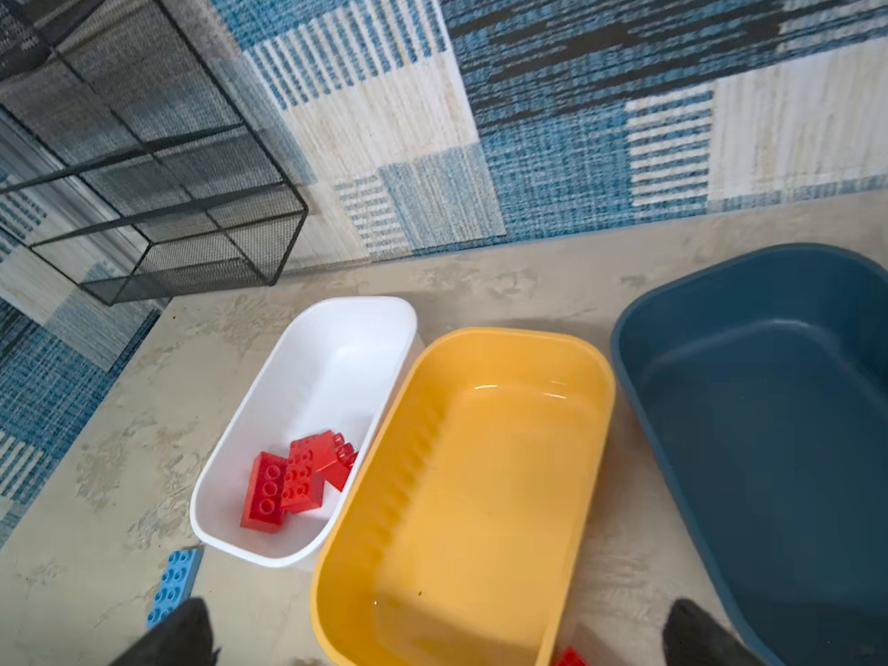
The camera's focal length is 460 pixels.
What's the approach distance from the fingertips to the white tub at column 325, row 384 in cm? Reply in plain English.
39.0 centimetres or so.
If I wanted my jaws lined up with the yellow tub at column 443, row 574, how far would I slide sideways in cm? Reply in plain English.
Close to 0.7 centimetres right.
Checking alignment with the white tub at column 325, row 384: does the arm go left or right? Reply in plain English.
The answer is left.
How far should the end effector advance along its axis to be level with the yellow tub at column 443, row 574 in cm? Reply in plain English.
That'd be 18.1 centimetres.
